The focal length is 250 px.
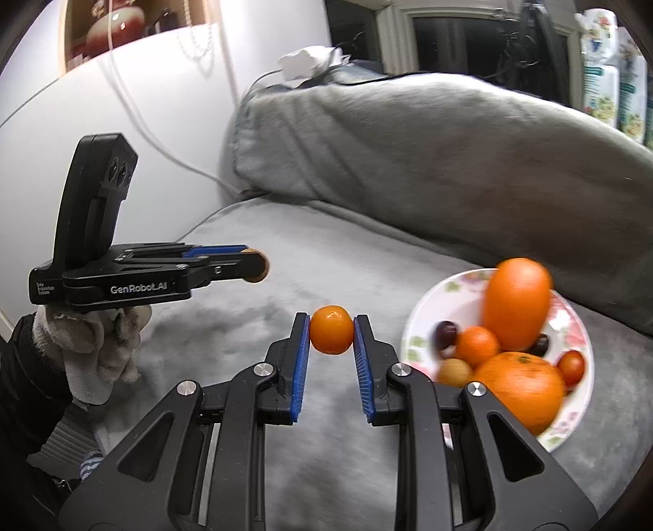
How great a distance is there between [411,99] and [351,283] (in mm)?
205

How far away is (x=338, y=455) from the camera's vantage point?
0.138m

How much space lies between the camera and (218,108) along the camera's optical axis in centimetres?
38.3

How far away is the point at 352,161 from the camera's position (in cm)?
30.1

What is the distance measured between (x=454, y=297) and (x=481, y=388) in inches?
6.17

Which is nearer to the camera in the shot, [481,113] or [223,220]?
[481,113]

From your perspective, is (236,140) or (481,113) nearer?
(481,113)

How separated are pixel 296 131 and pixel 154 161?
251 mm

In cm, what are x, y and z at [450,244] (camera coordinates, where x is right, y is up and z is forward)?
(14.9, 1.7, 28.2)

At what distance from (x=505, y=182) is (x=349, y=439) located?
0.254 meters

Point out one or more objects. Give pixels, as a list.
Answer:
- plate (579, 408)

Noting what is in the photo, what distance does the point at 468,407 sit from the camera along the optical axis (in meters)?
0.057

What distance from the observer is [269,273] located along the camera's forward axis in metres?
0.303

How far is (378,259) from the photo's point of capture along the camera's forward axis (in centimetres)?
29.5

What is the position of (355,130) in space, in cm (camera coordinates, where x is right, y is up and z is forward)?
(3.2, 15.1, 27.0)

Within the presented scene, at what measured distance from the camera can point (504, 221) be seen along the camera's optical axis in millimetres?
207

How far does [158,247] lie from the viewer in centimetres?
17.8

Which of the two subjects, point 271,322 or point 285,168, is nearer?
point 271,322
